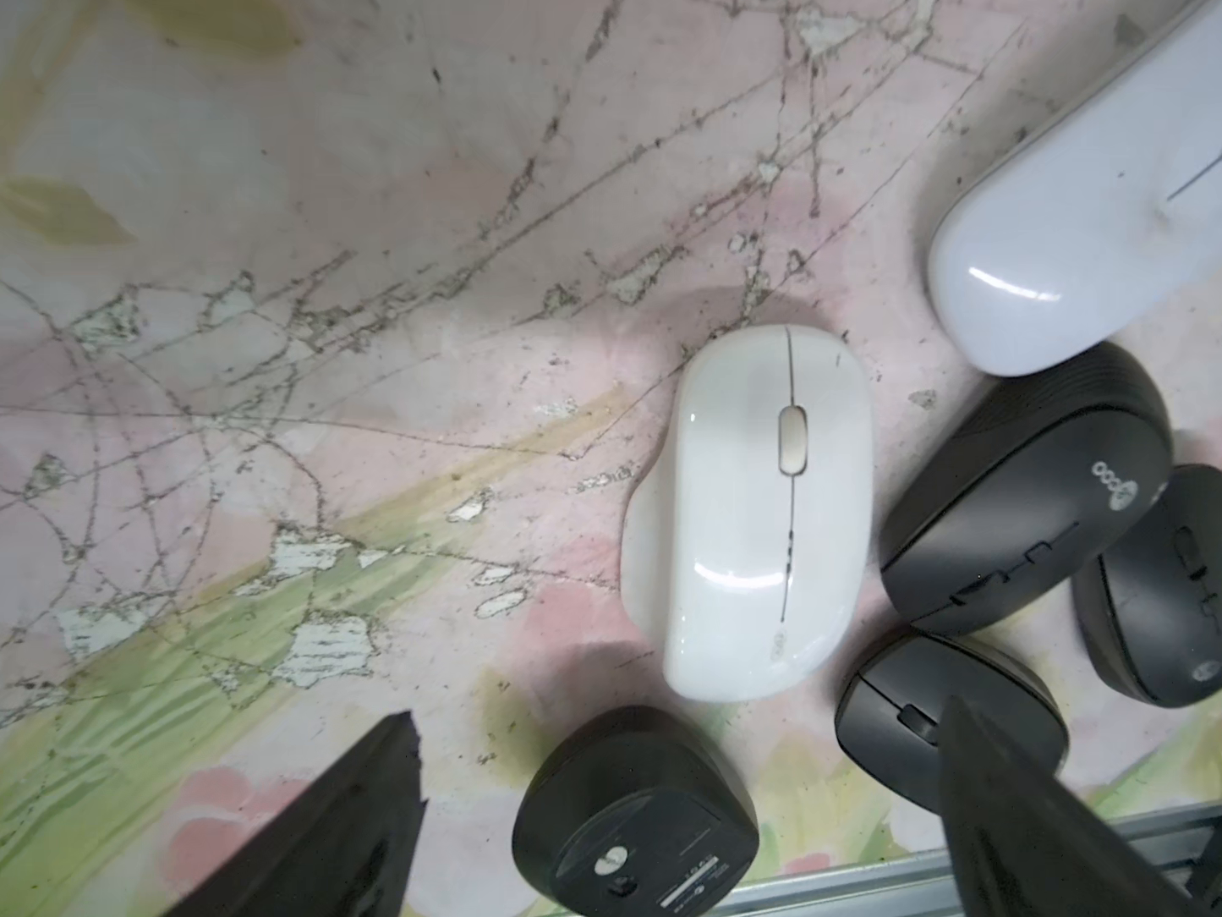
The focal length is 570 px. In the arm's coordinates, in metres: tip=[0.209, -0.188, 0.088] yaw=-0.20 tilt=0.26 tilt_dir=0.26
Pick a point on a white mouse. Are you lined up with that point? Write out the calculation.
White mouse: pixel (753, 502)
Where the gripper would land: (622, 521)
Error right in the picture ≈ 0.029 m
Error up in the picture ≈ 0.015 m
Picture right, in the arm's axes = (cos(yaw), sin(yaw)) = (cos(-0.20), sin(-0.20)) = (0.980, -0.199)
Picture up, in the arm's axes = (-sin(yaw), cos(yaw)) = (0.199, 0.980)
Move = error right · picture right + error up · picture up = 0.029 · (0.980, -0.199) + 0.015 · (0.199, 0.980) = (0.031, 0.009) m
New position = tip + move = (0.209, -0.188) + (0.031, 0.009) = (0.240, -0.179) m
Length of the move = √(0.031² + 0.009²) = 0.032 m
Lined up (within 0.02 m)? 0.032 ≥ 0.02, so no
